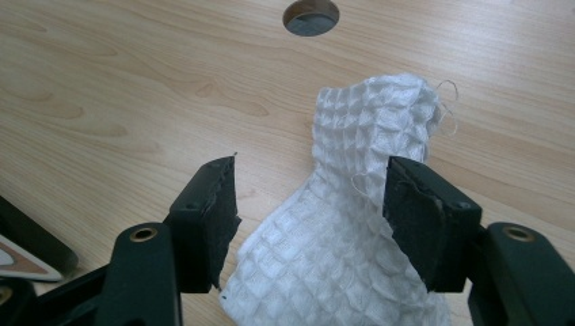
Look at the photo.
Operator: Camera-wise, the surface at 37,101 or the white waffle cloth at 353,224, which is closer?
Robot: white waffle cloth at 353,224
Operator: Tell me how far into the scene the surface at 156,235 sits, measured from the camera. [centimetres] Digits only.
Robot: 6.4
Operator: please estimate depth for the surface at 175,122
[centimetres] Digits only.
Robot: 22.5
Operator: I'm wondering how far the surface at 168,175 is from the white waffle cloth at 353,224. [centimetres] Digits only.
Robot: 13.4
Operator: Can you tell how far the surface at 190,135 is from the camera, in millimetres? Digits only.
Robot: 218
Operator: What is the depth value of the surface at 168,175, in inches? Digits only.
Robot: 8.1
